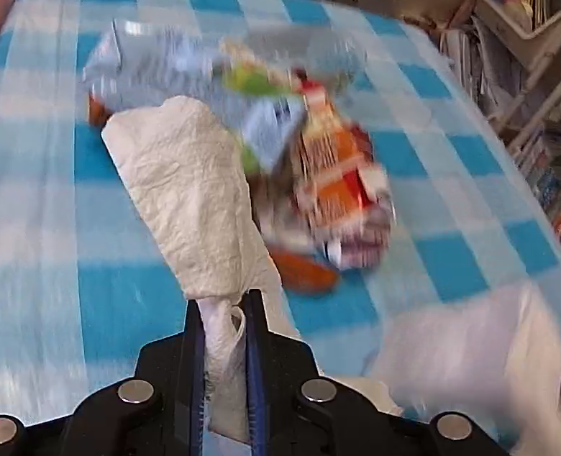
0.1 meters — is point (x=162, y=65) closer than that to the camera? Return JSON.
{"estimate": false}

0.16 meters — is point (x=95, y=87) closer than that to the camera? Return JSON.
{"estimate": false}

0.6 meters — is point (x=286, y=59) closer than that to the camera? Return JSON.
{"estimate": true}

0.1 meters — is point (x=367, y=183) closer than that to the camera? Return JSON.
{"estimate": false}

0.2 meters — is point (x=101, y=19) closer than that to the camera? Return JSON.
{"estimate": false}

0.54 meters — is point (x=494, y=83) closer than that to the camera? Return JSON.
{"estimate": false}

